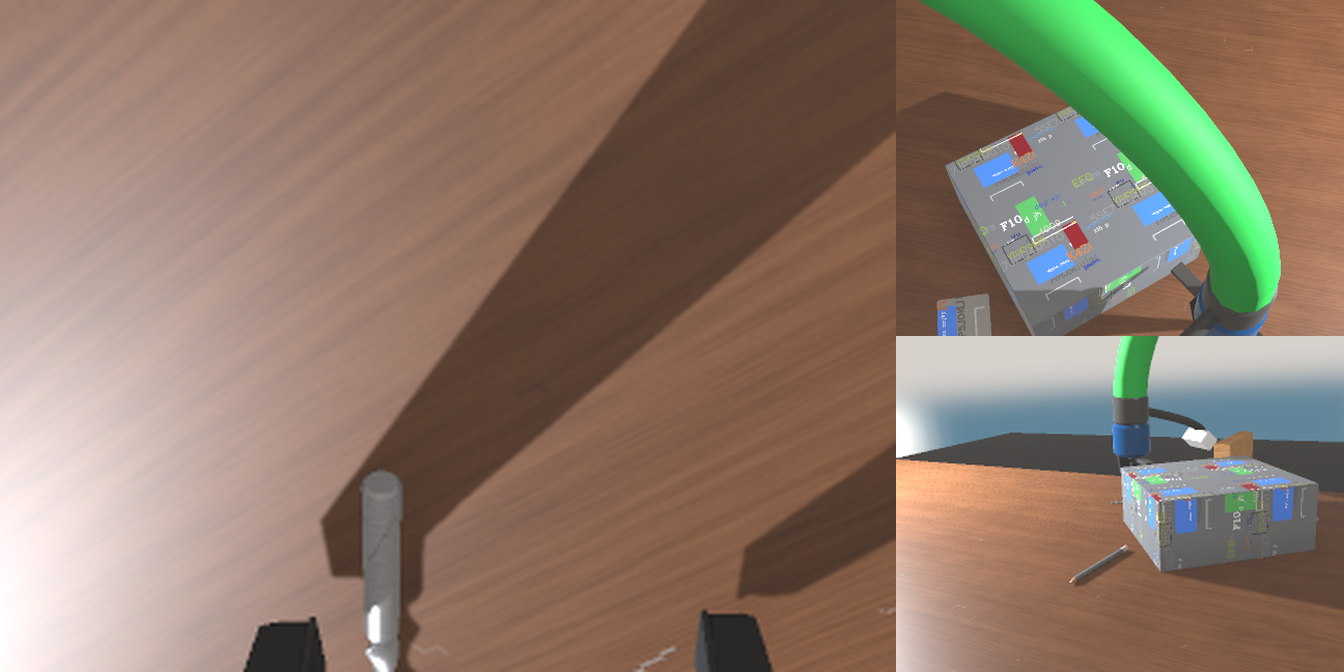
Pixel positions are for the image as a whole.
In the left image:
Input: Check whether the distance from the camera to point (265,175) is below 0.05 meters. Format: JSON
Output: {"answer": false}
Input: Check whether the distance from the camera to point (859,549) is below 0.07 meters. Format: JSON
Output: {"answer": false}
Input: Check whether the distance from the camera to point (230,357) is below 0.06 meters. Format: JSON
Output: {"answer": false}
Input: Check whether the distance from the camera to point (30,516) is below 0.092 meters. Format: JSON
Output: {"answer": false}
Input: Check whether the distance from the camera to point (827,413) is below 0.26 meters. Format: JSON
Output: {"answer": true}
